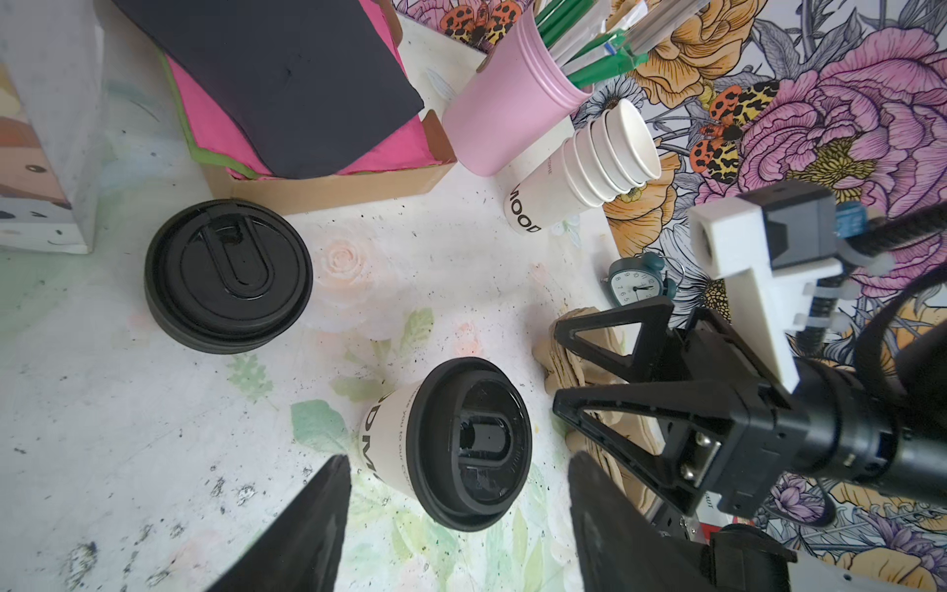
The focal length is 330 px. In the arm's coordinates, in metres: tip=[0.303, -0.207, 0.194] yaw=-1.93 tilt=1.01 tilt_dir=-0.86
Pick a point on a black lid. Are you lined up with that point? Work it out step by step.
Black lid: pixel (228, 266)
Where the gripper would land, going straight down: (302, 445)
Offset right in the picture ≈ -0.066 m
Offset up in the picture ≈ 0.093 m
Picture right, in the arm's axes = (cos(yaw), sin(yaw)) = (cos(-1.93), sin(-1.93)) = (-0.352, -0.936)
Picture up, in the arm's axes = (-sin(yaw), cos(yaw)) = (0.936, -0.352)
Move = offset right * picture right + offset up * picture up = -0.066 * (-0.352, -0.936) + 0.093 * (0.936, -0.352) = (0.110, 0.029) m
Goal = tip + move = (0.303, -0.207) + (0.110, 0.029) = (0.413, -0.178) m
Distance to move = sqrt(0.110^2 + 0.029^2) = 0.114 m
Lined up (within 0.02 m)? 0.114 >= 0.02, so no
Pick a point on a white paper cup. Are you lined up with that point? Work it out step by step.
White paper cup: pixel (633, 142)
Where the gripper would land, going straight down: (302, 445)
Offset right in the picture ≈ 0.233 m
Offset up in the picture ≈ 0.262 m
Picture right, in the arm's axes = (cos(yaw), sin(yaw)) = (cos(-1.93), sin(-1.93)) = (-0.352, -0.936)
Picture up, in the arm's axes = (-sin(yaw), cos(yaw)) = (0.936, -0.352)
Move = offset right * picture right + offset up * picture up = 0.233 * (-0.352, -0.936) + 0.262 * (0.936, -0.352) = (0.163, -0.310) m
Goal = tip + move = (0.303, -0.207) + (0.163, -0.310) = (0.466, -0.517) m
Distance to move = sqrt(0.163^2 + (-0.310)^2) = 0.350 m
Lined up (within 0.02 m)? 0.350 >= 0.02, so no
